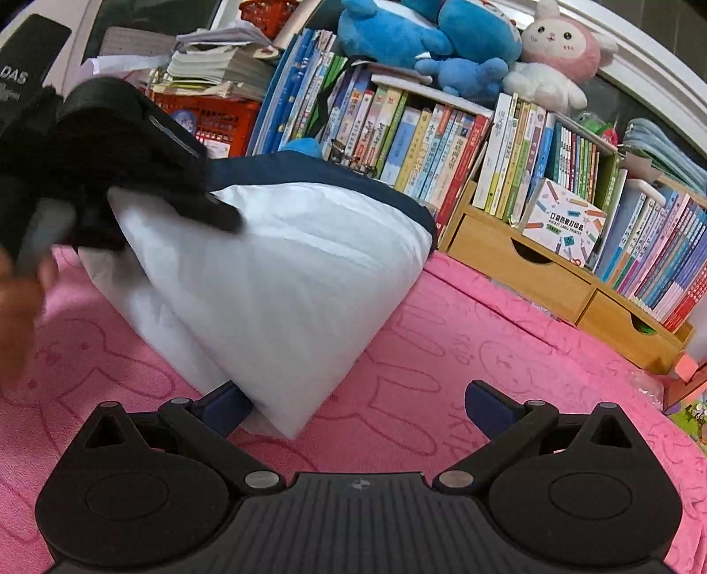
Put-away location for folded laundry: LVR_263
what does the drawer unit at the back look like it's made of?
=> It looks like it's made of light-coloured wood.
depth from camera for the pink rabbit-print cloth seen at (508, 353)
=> 29.5 centimetres
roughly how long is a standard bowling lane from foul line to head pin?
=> It's 60 feet, or about 18.3 metres.
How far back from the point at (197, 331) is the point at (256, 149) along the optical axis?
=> 36.6 centimetres
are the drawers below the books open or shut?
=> The drawers are shut.
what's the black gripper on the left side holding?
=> It's holding a white fabric item with a dark navy edge.
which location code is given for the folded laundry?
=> The location code is LVR_263.
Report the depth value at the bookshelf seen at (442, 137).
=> 44.8 centimetres
